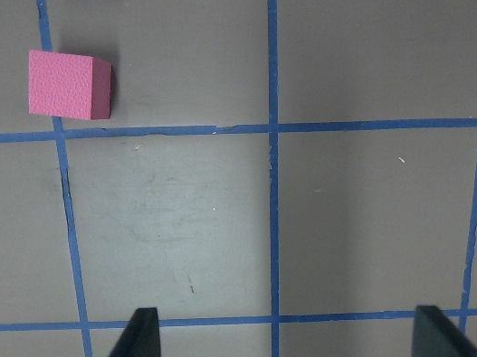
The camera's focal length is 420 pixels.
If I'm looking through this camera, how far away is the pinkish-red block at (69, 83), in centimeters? 40.6 centimeters
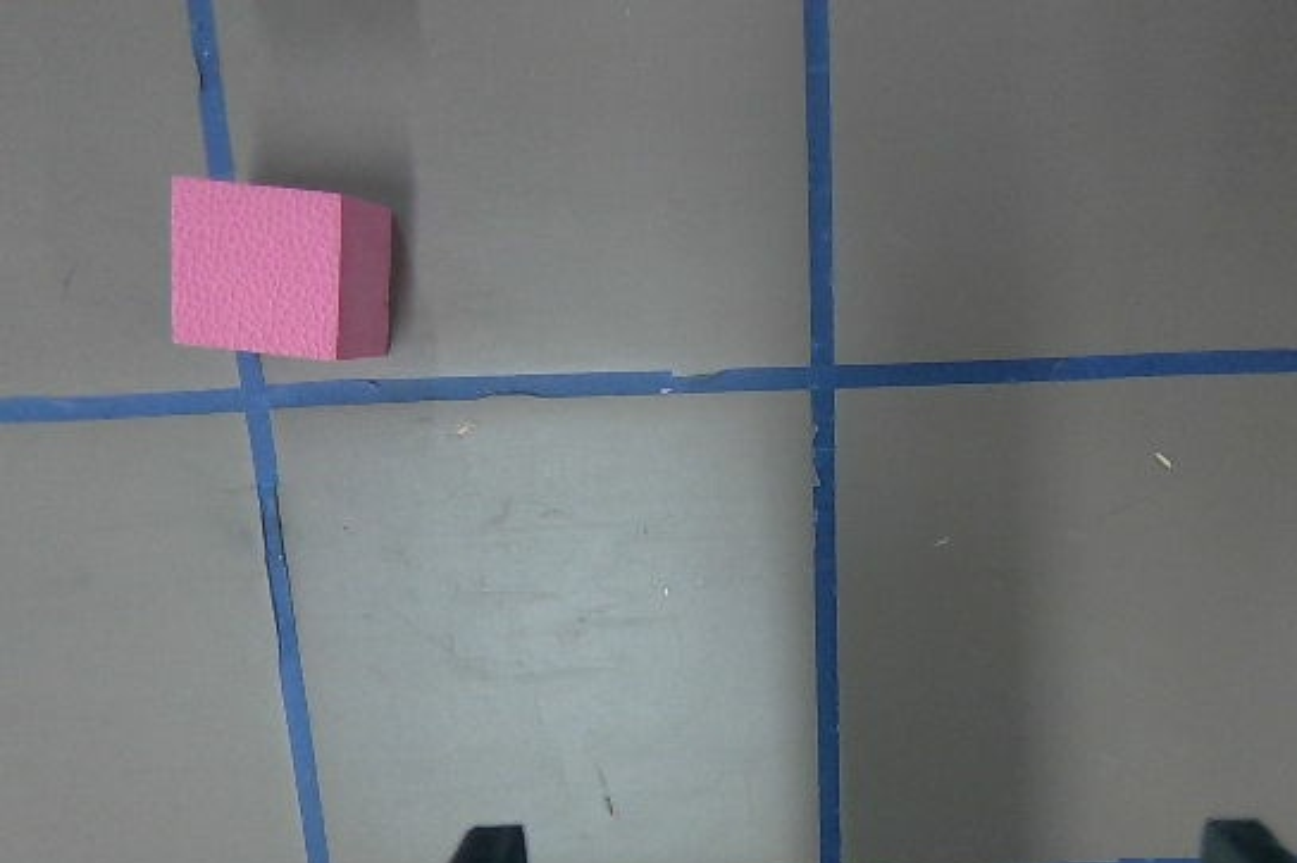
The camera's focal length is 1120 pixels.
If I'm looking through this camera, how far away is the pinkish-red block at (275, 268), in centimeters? 40.3 centimeters
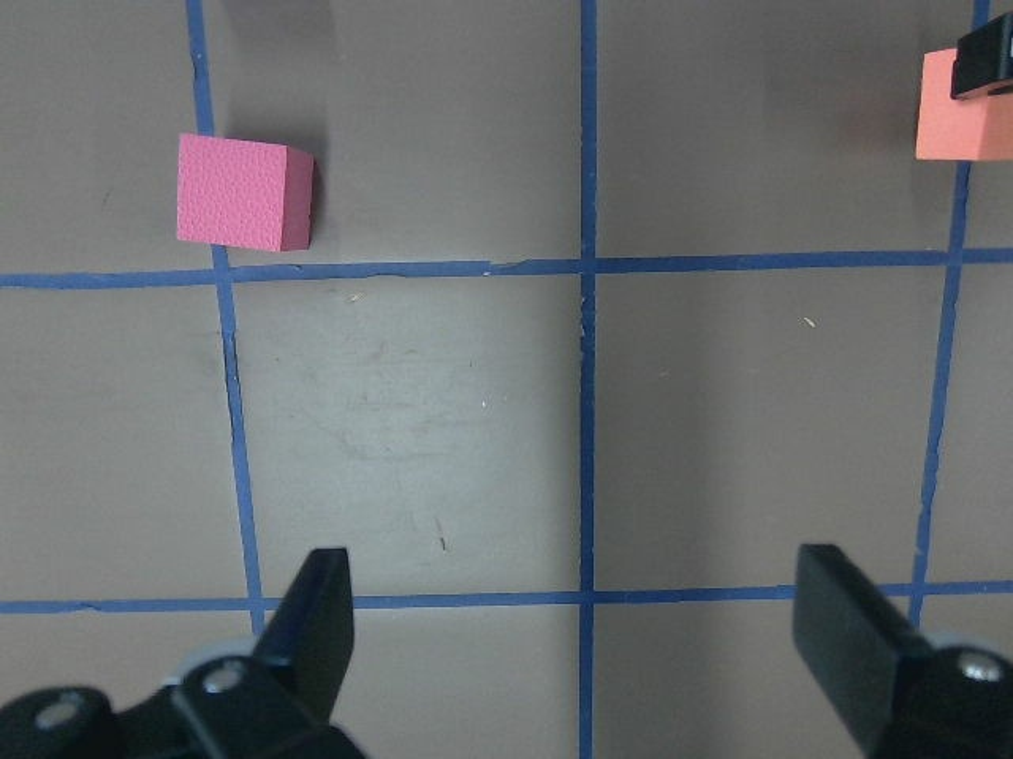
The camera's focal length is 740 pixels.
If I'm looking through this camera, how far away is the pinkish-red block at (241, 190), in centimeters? 41.8 centimeters
